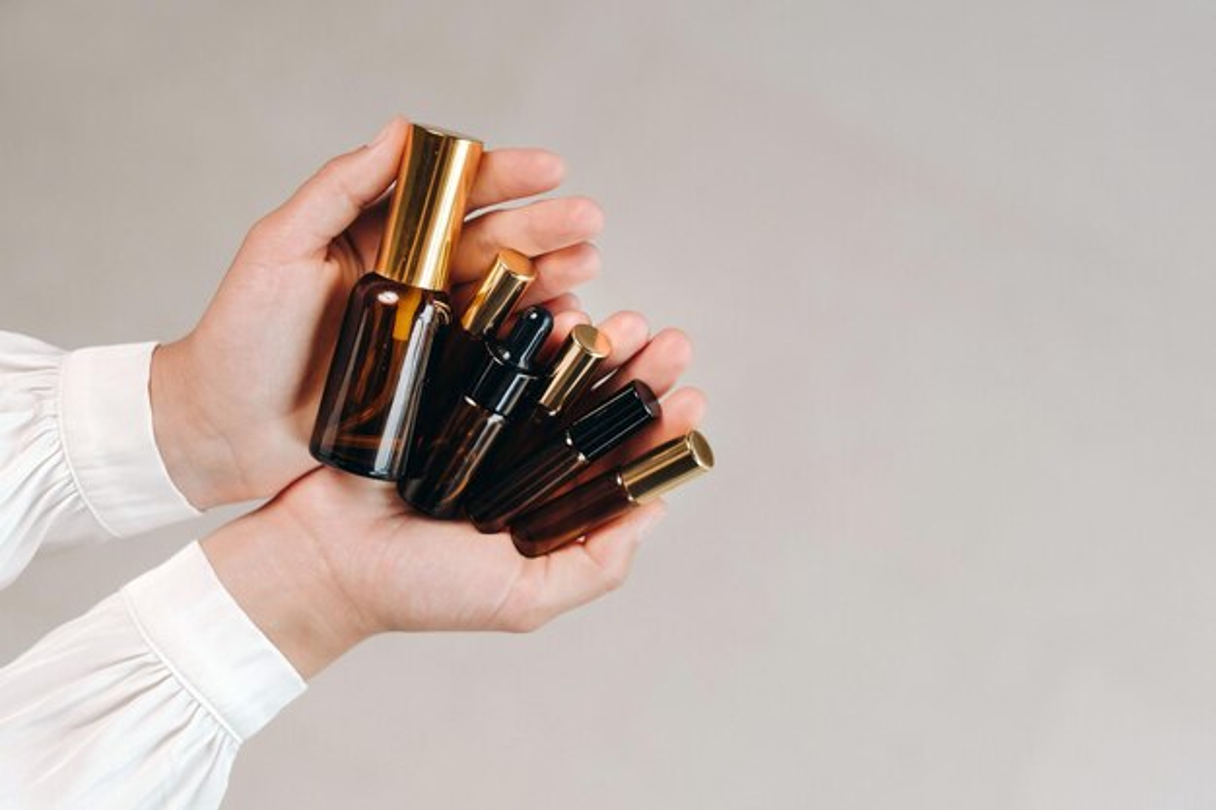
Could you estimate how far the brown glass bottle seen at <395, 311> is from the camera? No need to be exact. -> Approximately 68 centimetres.
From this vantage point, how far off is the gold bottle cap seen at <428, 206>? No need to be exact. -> Approximately 68 centimetres.
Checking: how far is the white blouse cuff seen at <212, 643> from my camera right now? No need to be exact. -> Approximately 73 centimetres.
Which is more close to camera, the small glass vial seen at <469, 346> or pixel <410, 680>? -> The small glass vial seen at <469, 346>.
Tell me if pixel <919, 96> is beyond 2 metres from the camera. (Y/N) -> N.
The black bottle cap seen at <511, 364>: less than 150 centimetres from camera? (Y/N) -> Y.
